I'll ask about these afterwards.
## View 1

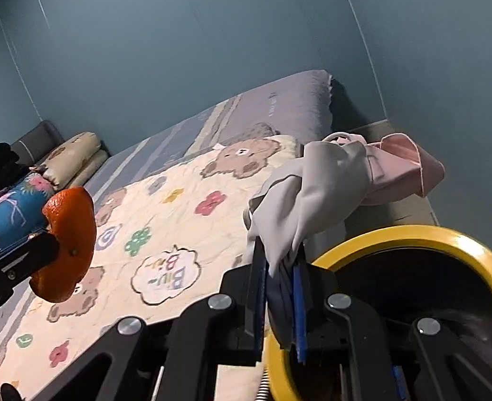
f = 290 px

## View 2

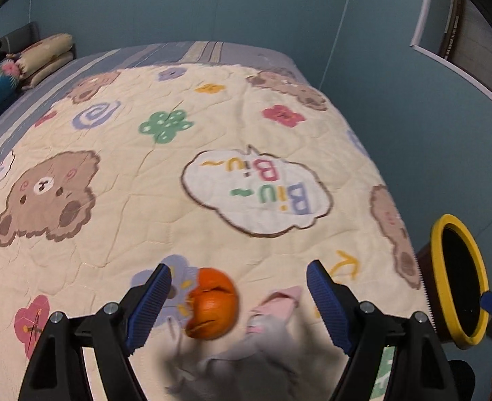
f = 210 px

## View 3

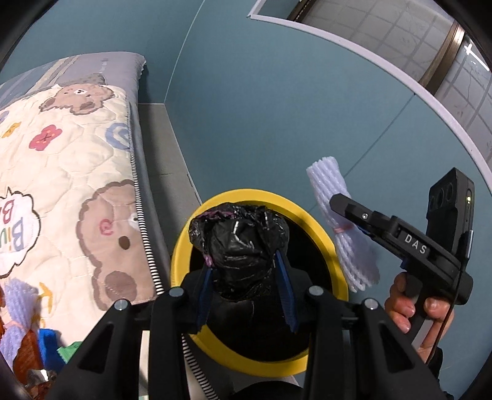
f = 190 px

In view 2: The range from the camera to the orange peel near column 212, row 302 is 15.2 centimeters.
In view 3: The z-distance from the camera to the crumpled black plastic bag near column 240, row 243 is 10.4 centimeters.
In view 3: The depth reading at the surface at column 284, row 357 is 17.9 centimeters.
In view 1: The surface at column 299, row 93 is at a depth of 120.3 centimeters.
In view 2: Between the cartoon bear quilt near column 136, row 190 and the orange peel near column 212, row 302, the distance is 17.3 centimeters.
